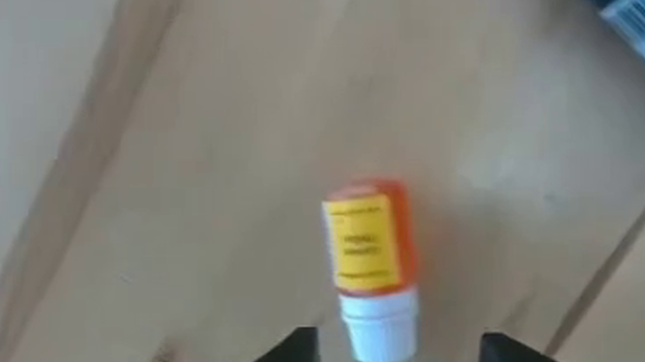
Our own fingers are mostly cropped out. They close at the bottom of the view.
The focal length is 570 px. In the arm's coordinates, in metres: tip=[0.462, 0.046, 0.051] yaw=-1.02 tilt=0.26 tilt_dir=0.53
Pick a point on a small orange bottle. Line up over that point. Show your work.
Small orange bottle: pixel (369, 277)
Going straight down, the gripper lands at: (395, 336)
Error right in the picture ≈ -0.006 m
Error up in the picture ≈ 0.014 m
Picture right, in the arm's axes = (cos(yaw), sin(yaw)) = (cos(-1.02), sin(-1.02)) = (0.523, -0.852)
Picture up, in the arm's axes = (-sin(yaw), cos(yaw)) = (0.852, 0.523)
Move = error right × picture right + error up × picture up = -0.006 × (0.523, -0.852) + 0.014 × (0.852, 0.523) = (0.009, 0.012) m
Target = tip + move = (0.462, 0.046) + (0.009, 0.012) = (0.471, 0.058) m
Distance to move = √(0.009² + 0.012²) = 0.015 m
Lined up to begin with (within 0.02 m)? 0.015 < 0.02, so yes
